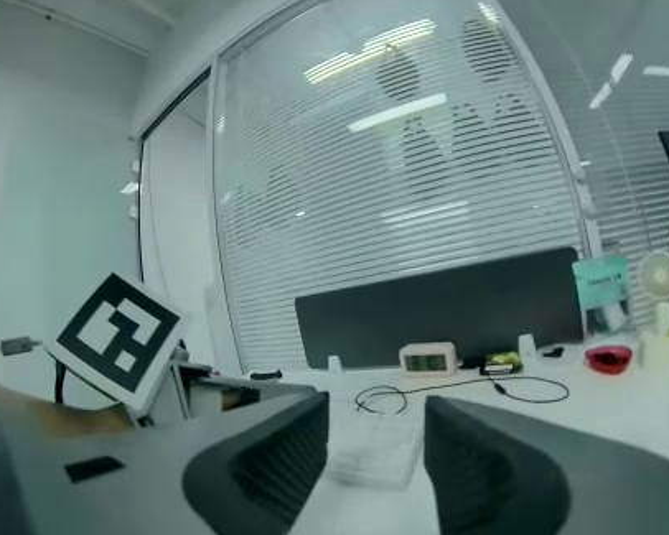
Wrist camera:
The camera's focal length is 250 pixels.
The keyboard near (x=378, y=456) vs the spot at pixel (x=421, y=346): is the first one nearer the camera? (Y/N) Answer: Y
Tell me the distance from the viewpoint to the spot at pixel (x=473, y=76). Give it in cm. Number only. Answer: 58.2
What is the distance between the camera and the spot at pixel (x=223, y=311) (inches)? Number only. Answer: 38.9
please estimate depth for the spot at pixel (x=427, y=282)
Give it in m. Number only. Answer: 0.591
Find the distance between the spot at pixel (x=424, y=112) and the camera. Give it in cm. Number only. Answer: 65.8
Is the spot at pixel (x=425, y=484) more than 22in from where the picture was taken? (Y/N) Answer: N
